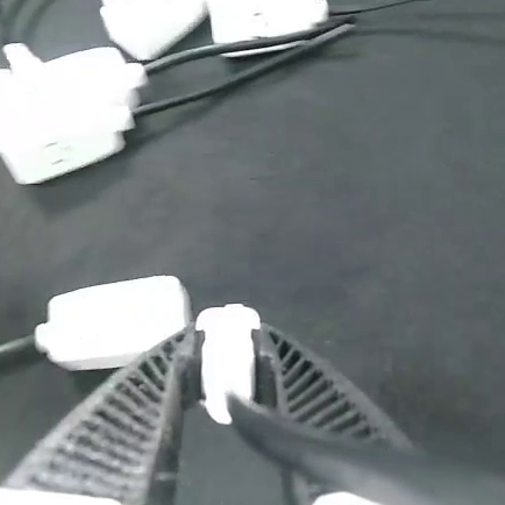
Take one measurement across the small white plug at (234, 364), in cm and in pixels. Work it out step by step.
True span ≈ 1.2 cm
Edge pixels: (201, 364), (255, 364)
Span in pixels = 255 - 201 = 54 px
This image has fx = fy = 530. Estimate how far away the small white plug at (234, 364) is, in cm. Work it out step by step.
Distance = focal length × true span / span in pixels = 530 × 1.2 / 54 = 11.8 cm
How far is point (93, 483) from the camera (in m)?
0.081
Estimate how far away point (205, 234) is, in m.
0.229
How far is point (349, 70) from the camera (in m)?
0.262
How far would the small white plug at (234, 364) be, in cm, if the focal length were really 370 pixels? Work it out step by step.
Distance = focal length × true span / span in pixels = 370 × 1.2 / 54 = 8.2 cm
